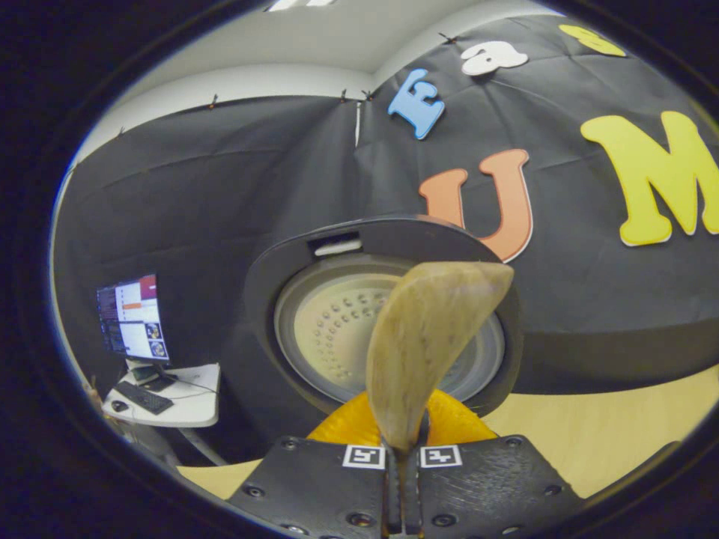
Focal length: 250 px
- Find out if the surface at <495, 347> is farther than 9.4 cm from the camera
Return a boolean.
- true
- How far away does the wooden spoon at pixel <423, 345> sit from the point where this was shot? Reply in plain English.
- I'd estimate 6.6 cm.
- Depth ordering question: the surface at <523, 164> in front of the surface at <237, 230> relative to the camera? Return a boolean.
- true
- Find the distance between the surface at <577, 360> and the camera. Reply in plain English.
- It's about 29.2 cm away.
- The surface at <323, 162> is how far from the camera? Reply in plain English.
- Roughly 76.0 cm.
- i need the depth for the surface at <211, 282>
Reply in plain English.
- 64.8 cm or so.
